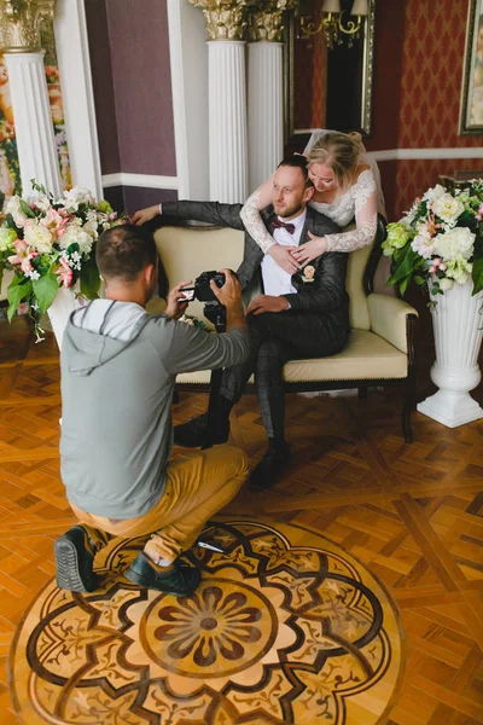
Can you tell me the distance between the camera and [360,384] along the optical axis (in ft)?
11.1

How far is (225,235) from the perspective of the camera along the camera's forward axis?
3873 millimetres

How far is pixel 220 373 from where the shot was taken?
3.10m

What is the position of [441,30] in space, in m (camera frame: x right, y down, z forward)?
(1.96, -3.24, 6.80)

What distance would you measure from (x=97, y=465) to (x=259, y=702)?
84cm

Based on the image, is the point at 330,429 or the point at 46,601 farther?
the point at 330,429

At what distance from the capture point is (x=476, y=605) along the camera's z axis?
2.38m

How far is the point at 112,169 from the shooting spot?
4.93m

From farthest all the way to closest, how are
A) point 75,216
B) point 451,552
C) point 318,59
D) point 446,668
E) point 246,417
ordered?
point 318,59
point 246,417
point 75,216
point 451,552
point 446,668

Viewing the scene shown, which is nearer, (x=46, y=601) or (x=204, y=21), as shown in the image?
(x=46, y=601)

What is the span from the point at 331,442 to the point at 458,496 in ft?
2.36

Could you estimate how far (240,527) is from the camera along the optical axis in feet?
9.39

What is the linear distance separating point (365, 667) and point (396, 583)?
439 mm

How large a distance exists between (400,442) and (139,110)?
2.85 meters

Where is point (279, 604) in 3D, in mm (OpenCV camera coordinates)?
(132, 843, 2418)

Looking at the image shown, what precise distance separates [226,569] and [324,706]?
71 centimetres

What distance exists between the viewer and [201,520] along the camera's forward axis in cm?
247

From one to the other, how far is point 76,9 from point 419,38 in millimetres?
3862

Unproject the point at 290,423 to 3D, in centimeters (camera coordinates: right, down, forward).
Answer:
(27, 33, 377)

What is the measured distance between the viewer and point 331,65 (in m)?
6.32

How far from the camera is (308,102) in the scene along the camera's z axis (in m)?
6.27

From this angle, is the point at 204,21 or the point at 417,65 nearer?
the point at 204,21

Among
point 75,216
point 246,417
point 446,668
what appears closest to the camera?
point 446,668
